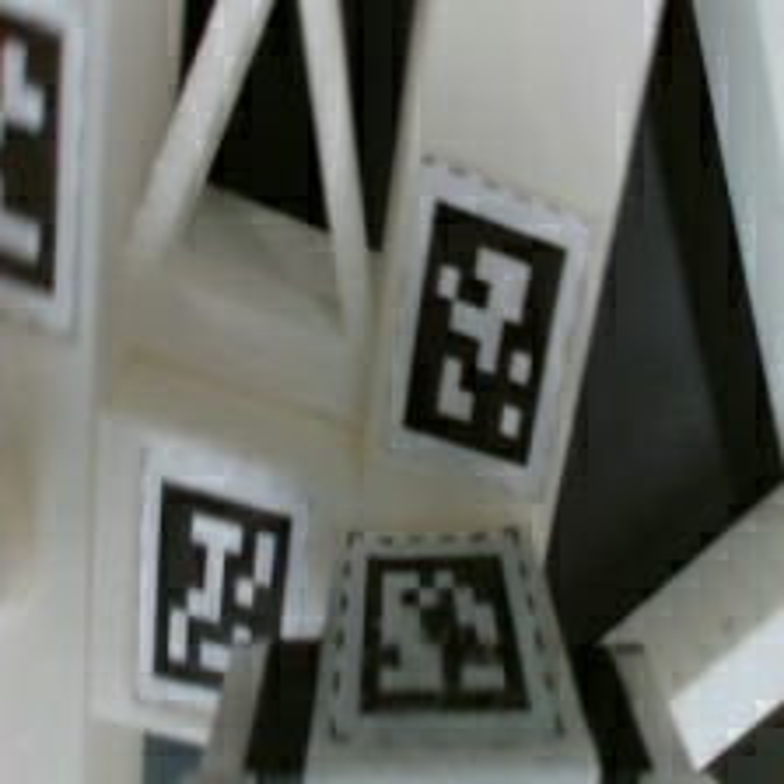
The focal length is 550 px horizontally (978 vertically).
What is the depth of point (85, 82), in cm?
7.3
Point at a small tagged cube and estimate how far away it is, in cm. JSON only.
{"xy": [495, 274], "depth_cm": 8.0}
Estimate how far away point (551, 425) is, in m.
0.084
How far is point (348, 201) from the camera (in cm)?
8.5
